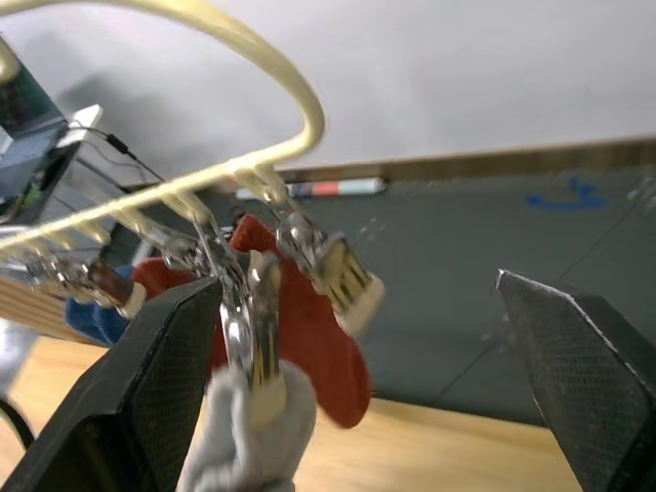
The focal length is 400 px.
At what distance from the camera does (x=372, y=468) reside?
308mm

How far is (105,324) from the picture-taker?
25.5 cm

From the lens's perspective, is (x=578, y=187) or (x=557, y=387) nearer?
(x=557, y=387)

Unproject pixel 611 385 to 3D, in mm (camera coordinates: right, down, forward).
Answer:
(47, 24, 65)

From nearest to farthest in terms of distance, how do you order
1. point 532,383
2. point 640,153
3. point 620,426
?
point 620,426 → point 532,383 → point 640,153

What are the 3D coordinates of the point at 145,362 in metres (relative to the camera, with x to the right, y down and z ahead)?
(-0.030, 0.020, 0.065)

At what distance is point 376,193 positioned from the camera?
1.235m

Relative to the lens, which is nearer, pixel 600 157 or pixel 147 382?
pixel 147 382

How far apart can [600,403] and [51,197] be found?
114.2 centimetres

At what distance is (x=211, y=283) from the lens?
0.096 m

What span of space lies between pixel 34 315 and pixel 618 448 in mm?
639

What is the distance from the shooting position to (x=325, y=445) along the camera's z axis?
0.333 metres

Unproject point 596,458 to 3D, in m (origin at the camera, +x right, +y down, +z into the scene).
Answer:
(0.046, 0.037, 0.067)

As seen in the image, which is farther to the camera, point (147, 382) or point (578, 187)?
point (578, 187)

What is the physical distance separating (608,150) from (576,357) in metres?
1.100

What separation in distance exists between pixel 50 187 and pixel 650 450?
1.163 m

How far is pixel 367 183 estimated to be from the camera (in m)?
1.220

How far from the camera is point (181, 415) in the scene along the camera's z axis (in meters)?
0.076

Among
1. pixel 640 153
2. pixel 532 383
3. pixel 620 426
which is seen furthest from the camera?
pixel 640 153

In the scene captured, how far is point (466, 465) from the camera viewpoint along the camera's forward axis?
0.277 metres

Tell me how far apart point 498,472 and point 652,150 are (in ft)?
3.218

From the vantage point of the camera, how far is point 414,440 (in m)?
0.301
